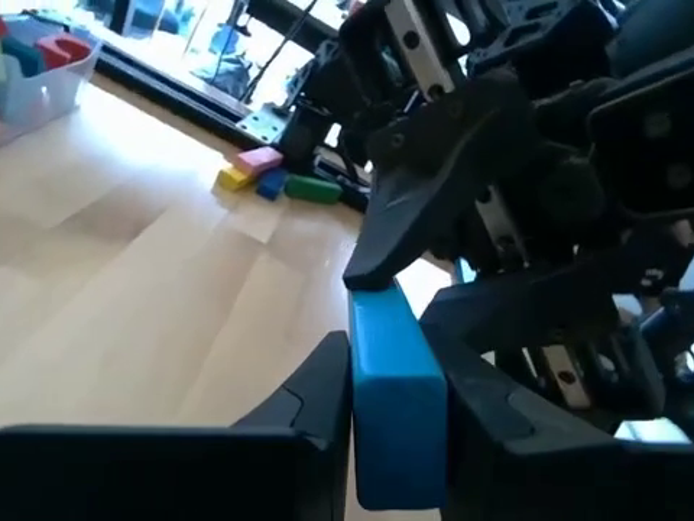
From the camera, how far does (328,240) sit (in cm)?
52.5

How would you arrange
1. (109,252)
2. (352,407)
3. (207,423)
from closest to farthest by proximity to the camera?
1. (352,407)
2. (207,423)
3. (109,252)

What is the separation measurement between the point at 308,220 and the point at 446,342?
1.491ft

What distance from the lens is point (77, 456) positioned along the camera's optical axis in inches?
1.32

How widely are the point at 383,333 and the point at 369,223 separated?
0.057m

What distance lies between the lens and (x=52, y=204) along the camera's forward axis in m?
0.347

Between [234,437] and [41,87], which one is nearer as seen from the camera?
[234,437]

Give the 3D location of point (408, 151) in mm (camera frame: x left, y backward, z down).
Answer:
(-21, -164, -38)

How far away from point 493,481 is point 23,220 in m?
0.363

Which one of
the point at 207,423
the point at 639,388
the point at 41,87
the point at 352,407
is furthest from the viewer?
the point at 41,87

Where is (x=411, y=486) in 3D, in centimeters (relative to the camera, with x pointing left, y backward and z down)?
(-1.0, -7.7, 3.7)

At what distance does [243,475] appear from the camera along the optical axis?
0.112 feet

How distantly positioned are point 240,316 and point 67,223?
147 millimetres

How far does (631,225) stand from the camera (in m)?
0.165

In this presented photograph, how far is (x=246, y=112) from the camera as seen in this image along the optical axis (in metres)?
0.693

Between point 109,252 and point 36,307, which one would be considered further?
point 109,252

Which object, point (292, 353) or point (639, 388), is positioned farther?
point (292, 353)

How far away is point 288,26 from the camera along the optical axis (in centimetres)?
91.2

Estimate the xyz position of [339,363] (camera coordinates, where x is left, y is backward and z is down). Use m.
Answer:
(0.001, -0.080, 0.018)

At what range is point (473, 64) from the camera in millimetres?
168

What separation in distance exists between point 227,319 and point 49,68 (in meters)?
0.286

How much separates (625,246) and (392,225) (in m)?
0.089

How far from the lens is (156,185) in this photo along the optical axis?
1.443 feet
